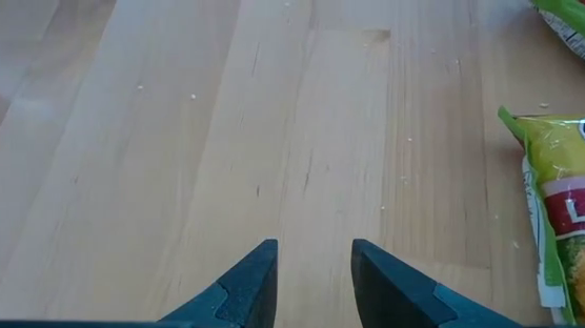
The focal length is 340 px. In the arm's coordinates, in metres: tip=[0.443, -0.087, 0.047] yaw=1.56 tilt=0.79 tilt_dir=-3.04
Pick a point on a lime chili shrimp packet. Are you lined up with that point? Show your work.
Lime chili shrimp packet: pixel (567, 141)
Going straight down, the gripper lands at: (317, 280)
Gap right in the picture ≈ 0.100 m
Gap up in the picture ≈ 0.044 m
Picture right, in the arm's axes = (cos(yaw), sin(yaw)) = (cos(1.56), sin(1.56)) = (0.011, 1.000)
Picture up, in the arm's axes = (-sin(yaw), cos(yaw)) = (-1.000, 0.011)
Move = gap right · picture right + gap up · picture up = 0.100 · (0.011, 1.000) + 0.044 · (-1.000, 0.011) = (-0.043, 0.100) m
Goal = tip + move = (0.443, -0.087) + (-0.043, 0.100) = (0.400, 0.013) m
Distance to move = √((-0.043)² + 0.100²) = 0.109 m
Lined up (within 0.02 m)? 0.109 ≥ 0.02, so no
